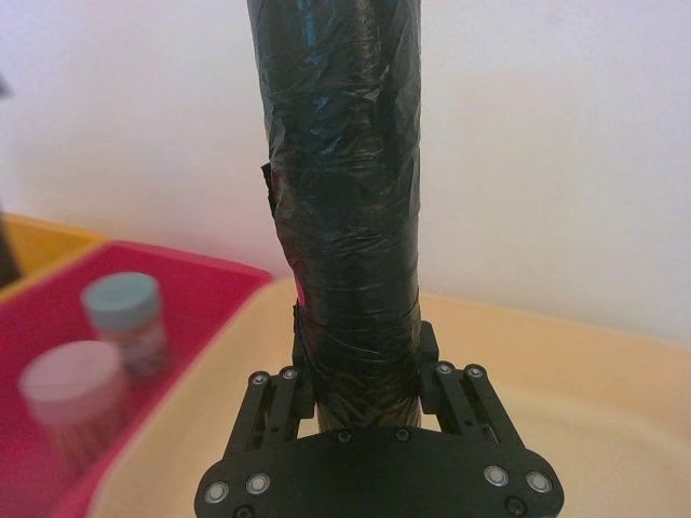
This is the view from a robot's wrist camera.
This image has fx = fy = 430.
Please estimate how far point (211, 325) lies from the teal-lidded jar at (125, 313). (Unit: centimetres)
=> I get 10.4 cm.
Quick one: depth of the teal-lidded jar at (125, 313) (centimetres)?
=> The teal-lidded jar at (125, 313) sits about 30.1 cm away.
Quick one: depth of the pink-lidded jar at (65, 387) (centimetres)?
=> Around 23.5 cm.
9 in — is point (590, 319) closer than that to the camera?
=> No
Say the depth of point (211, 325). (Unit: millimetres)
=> Depth: 398 mm.
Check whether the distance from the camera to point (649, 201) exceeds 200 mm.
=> Yes
